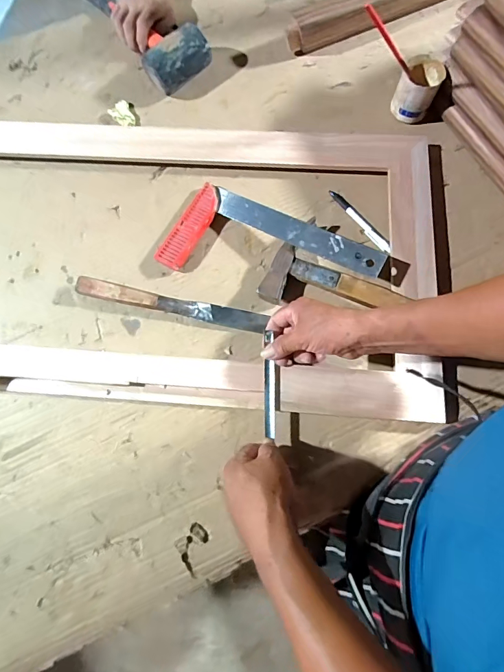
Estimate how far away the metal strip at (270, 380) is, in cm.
50.1
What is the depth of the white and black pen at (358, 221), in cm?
59.0
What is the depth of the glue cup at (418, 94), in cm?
61.5
